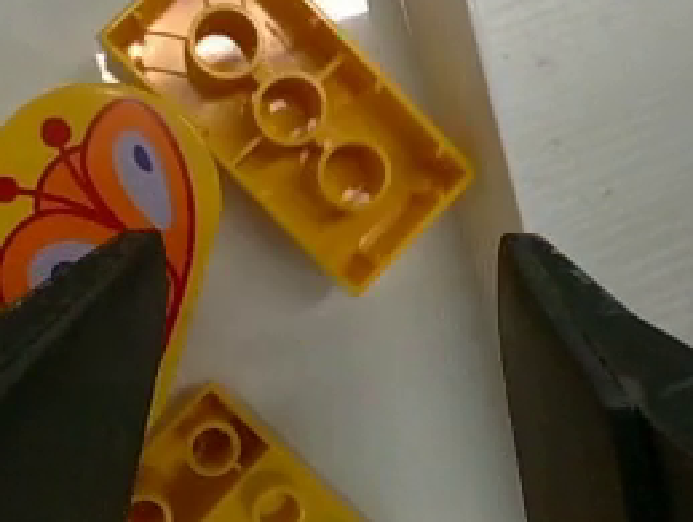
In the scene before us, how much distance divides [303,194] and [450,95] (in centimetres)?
3.5

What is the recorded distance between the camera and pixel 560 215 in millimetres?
218

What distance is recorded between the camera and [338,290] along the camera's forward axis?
20.7cm

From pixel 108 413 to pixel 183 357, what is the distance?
0.078 m

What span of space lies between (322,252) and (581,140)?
69 mm

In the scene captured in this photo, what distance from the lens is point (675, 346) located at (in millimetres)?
101

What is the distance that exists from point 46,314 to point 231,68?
0.252 feet

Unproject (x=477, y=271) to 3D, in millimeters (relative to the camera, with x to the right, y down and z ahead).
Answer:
(26, 2, 205)

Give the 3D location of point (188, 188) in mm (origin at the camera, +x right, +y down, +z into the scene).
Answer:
(-25, -12, 169)

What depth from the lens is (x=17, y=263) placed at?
16.6 centimetres

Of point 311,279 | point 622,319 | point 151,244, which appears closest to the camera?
point 622,319

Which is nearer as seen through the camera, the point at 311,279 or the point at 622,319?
the point at 622,319

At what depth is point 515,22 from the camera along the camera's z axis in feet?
0.701

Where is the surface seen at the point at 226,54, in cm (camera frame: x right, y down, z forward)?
(-2.1, -3.5, 17.8)

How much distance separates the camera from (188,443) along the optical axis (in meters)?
0.181

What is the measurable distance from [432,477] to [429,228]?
1.94 inches

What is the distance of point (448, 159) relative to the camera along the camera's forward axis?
18.2 cm

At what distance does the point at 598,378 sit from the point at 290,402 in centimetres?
11.9

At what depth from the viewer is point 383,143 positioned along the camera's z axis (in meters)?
0.184

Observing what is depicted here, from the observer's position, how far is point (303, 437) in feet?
0.680

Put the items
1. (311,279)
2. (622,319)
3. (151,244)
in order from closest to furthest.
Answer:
(622,319), (151,244), (311,279)
